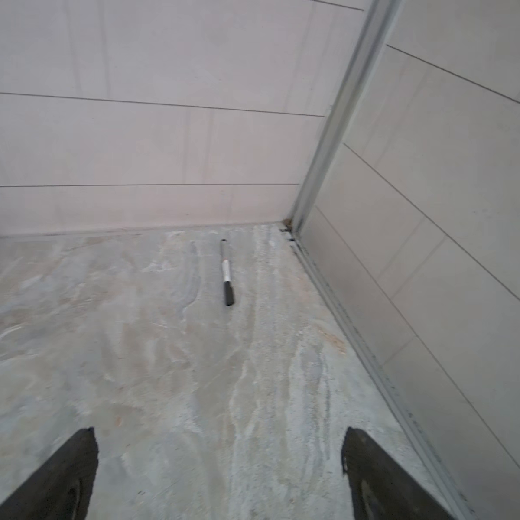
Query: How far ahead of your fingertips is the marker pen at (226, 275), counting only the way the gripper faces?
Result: Looks like 368 mm.
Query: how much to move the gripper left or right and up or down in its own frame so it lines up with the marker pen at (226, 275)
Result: Move the gripper 1 mm to the right and 139 mm down.
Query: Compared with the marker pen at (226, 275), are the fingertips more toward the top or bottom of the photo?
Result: The fingertips are closer to the bottom edge than the marker pen at (226, 275).
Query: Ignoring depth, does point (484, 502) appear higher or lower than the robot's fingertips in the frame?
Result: In the frame, point (484, 502) appears lower than the robot's fingertips.
